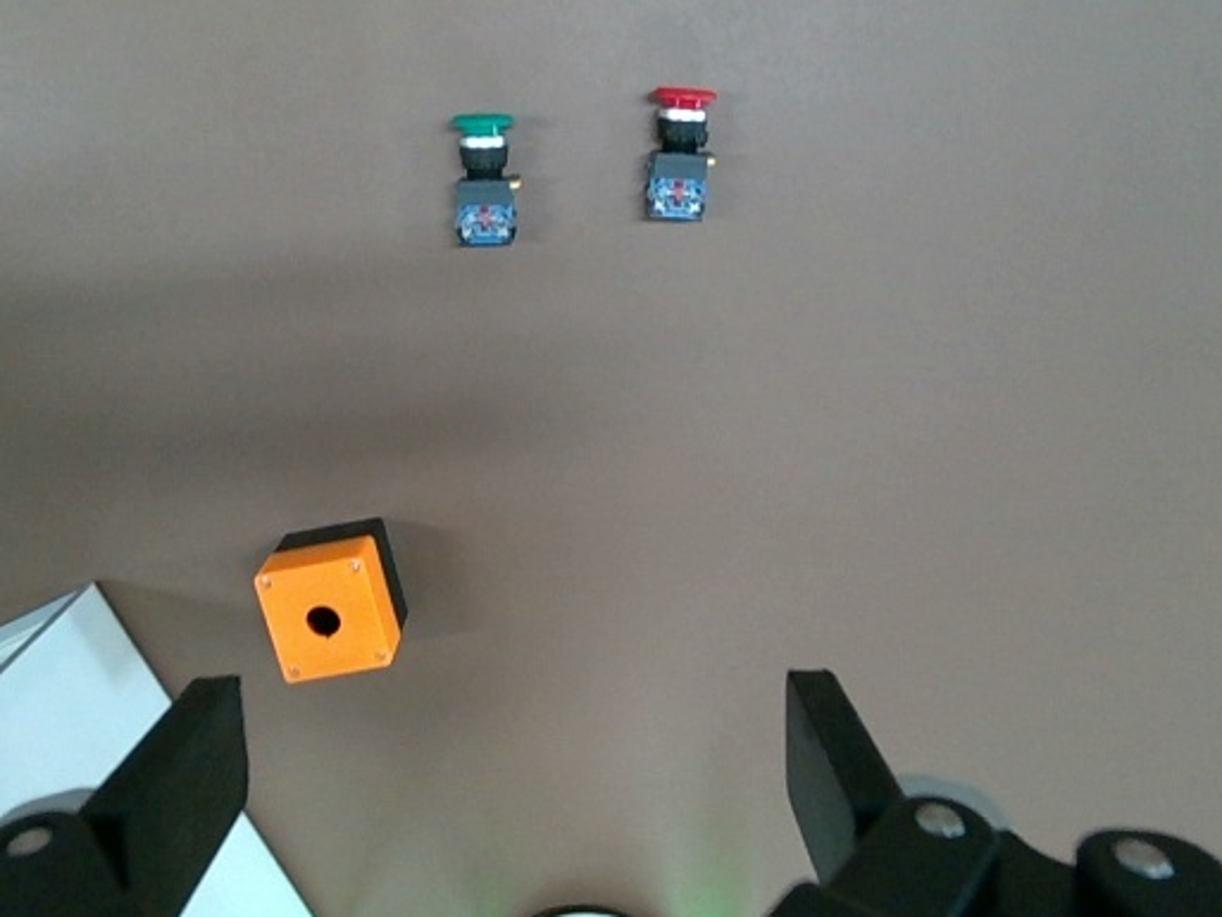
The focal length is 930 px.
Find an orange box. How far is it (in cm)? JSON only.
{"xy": [329, 589], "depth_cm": 58.4}
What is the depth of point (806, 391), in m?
0.616
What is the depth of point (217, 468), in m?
0.629
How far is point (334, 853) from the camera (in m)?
0.707
